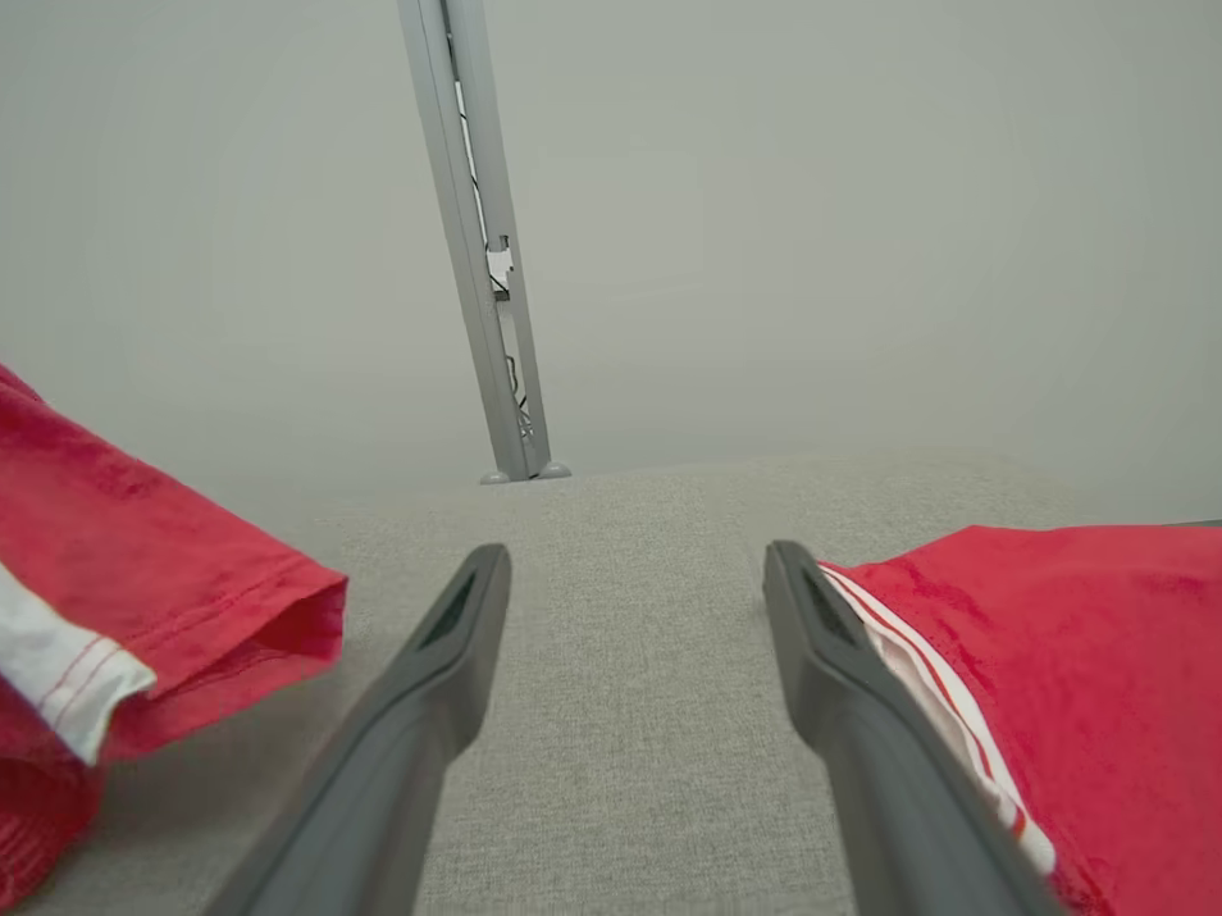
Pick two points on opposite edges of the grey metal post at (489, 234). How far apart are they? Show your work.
Actual span ≈ 7.6 cm
Endpoints: (447, 242), (517, 229)
Span in the image = sqrt((517 - 447)^2 + (242 - 229)^2) = 71 px
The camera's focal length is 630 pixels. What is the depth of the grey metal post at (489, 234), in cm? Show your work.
Depth = focal length * actual span / span in the image = 630 * 7.6 / 71 = 67.4 cm
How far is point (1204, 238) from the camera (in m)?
0.704
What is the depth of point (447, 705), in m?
0.082
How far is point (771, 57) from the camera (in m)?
0.616
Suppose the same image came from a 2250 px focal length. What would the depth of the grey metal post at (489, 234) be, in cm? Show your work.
Depth = focal length * actual span / span in the image = 2250 * 7.6 / 71 = 240.8 cm
